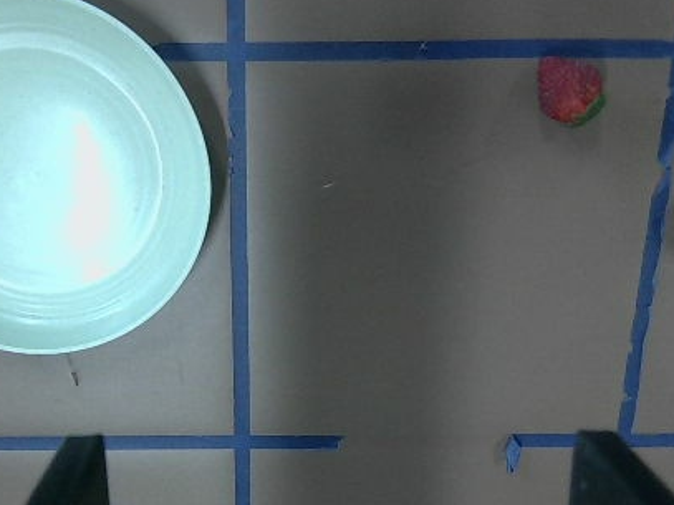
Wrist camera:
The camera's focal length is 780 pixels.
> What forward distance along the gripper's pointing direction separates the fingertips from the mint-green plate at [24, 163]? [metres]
0.278
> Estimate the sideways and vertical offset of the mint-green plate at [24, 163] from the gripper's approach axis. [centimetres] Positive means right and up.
[-16.0, 3.7]
